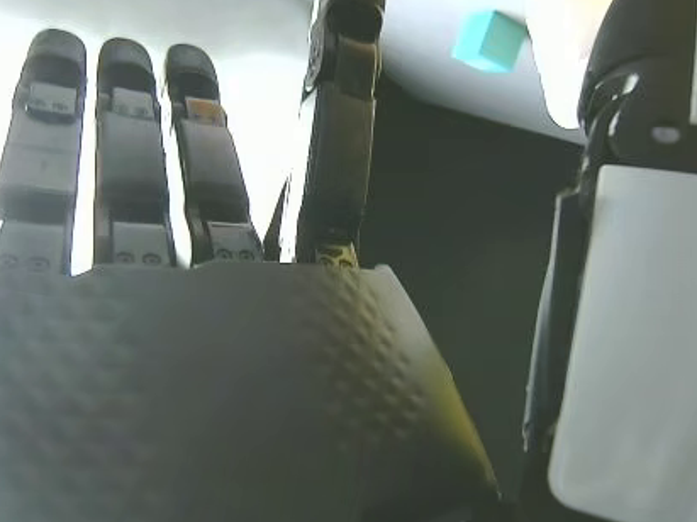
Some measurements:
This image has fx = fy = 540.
the spot at (538,165) depth value: 60.6 cm
sensor-to-spot at (512,187) distance: 61.4 cm
farther object (the spot at (226,46) | the spot at (506,21)): The spot at (226,46)
depth reading for the spot at (211,2): 36.8 cm
